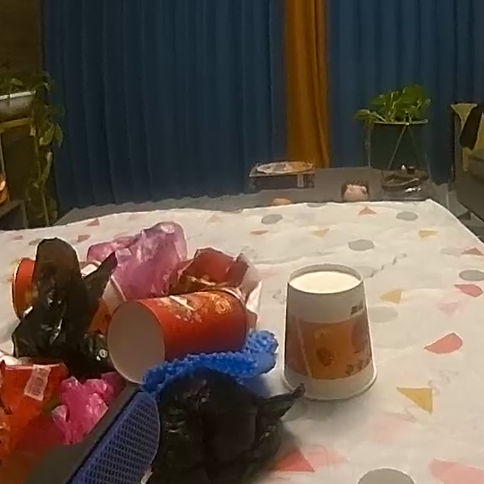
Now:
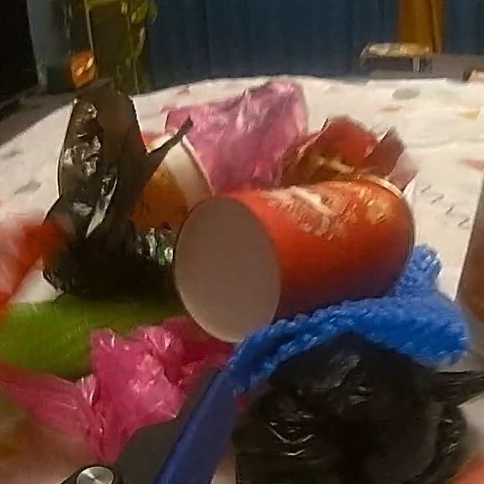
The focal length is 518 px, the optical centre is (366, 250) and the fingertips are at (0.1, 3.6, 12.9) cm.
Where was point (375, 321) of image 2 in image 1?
[215, 361]
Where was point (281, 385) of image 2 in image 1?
[166, 396]
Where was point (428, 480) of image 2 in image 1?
[254, 454]
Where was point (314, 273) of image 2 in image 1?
[183, 343]
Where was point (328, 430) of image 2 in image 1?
[192, 420]
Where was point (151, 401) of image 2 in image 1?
[98, 415]
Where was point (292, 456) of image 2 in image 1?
[174, 433]
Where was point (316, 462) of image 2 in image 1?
[187, 437]
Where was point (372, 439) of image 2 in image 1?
[215, 425]
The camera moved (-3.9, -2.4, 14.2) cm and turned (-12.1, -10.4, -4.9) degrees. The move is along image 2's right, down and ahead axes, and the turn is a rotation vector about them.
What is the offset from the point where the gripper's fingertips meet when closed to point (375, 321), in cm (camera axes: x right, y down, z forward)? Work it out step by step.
Match in image 1: (215, 361)
Lens distortion: too large to triangulate
Estimated depth ~ 14.0 cm
Right of the camera = (x - centre x) * depth / focal length = (375 - 366) * 14.0 / 518 = 0.2 cm
Down from the camera = (y - centre y) * depth / focal length = (321 - 250) * 14.0 / 518 = 1.9 cm
From the fingertips = (right, down, depth) - fingertips = (0.2, 1.9, 14.0) - (0.1, 3.6, 12.9) = (0.1, -1.7, 1.1) cm
Between the fingers? maybe
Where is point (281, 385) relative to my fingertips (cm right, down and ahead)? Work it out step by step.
Match in image 1: (166, 396)
Lens distortion: too large to triangulate
Estimated depth ~ 14.3 cm
Right of the camera ~ -2.4 cm
Down from the camera ~ 3.9 cm
From the fingertips = (right, down, depth) - fingertips = (-2.4, 3.9, 14.3) - (0.1, 3.6, 12.9) = (-2.5, 0.3, 1.4) cm
Between the fingers? maybe
